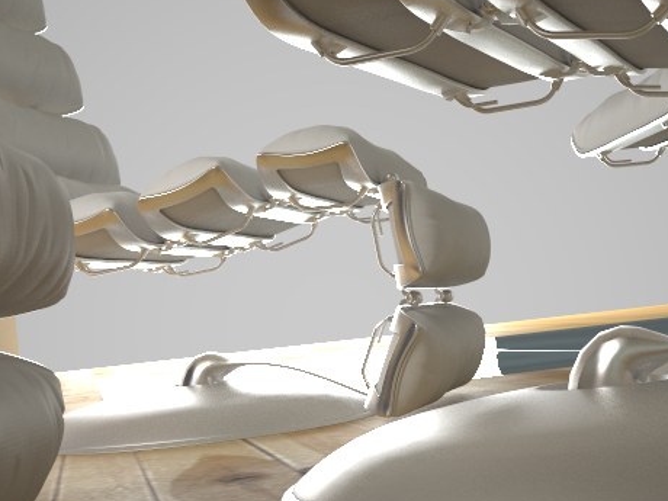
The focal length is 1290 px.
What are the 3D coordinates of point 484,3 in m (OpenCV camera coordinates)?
(0.11, -0.18, 0.93)

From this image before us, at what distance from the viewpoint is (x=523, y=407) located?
967 mm

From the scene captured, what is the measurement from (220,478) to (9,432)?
1.37ft

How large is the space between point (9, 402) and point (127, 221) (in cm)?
82

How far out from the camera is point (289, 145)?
1.60 metres

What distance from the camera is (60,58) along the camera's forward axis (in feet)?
7.05

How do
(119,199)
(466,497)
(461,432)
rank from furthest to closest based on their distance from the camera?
(119,199)
(461,432)
(466,497)

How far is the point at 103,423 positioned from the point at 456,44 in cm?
88

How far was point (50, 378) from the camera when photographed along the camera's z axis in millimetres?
1044

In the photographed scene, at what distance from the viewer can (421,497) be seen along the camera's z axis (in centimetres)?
86

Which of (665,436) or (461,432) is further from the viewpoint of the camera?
(461,432)

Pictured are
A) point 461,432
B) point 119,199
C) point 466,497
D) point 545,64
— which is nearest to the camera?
point 466,497

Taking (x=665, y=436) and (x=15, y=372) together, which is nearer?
(x=665, y=436)

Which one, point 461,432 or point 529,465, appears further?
point 461,432

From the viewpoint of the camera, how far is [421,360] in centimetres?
156

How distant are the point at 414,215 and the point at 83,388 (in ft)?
9.15

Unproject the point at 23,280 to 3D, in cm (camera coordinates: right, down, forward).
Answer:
(-21, 2, 89)

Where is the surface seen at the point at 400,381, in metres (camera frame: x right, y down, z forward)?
(0.08, 0.16, 1.56)

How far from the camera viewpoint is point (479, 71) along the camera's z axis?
1192 millimetres

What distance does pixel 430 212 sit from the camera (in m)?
1.57

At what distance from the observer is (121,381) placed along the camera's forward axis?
4.46m

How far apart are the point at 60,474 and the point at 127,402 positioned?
351 mm

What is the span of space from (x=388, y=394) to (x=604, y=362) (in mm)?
569
